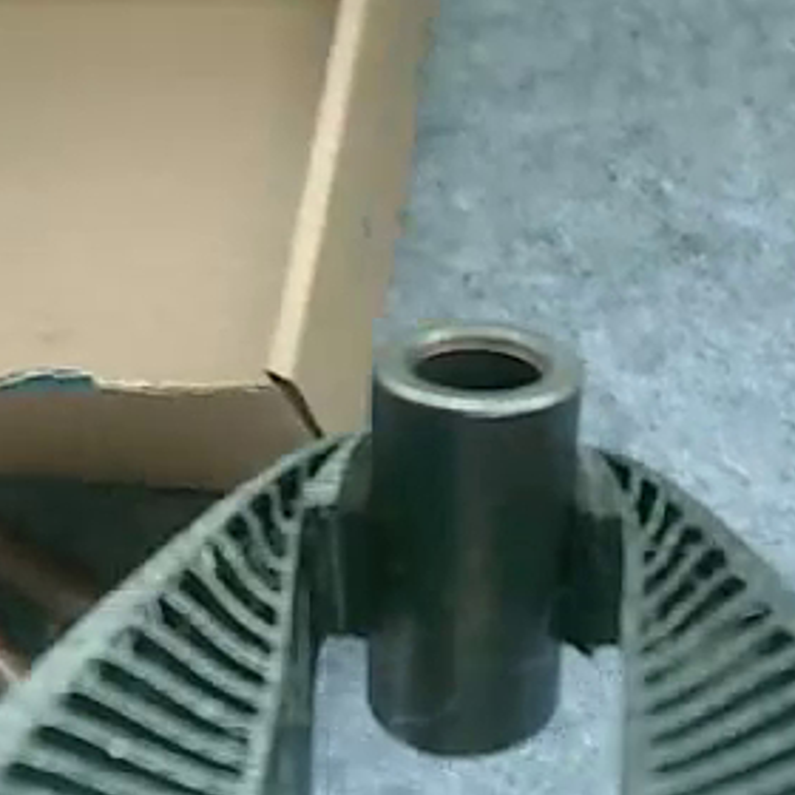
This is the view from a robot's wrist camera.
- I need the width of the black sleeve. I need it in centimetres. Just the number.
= 1.7
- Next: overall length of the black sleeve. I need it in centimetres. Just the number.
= 3.9
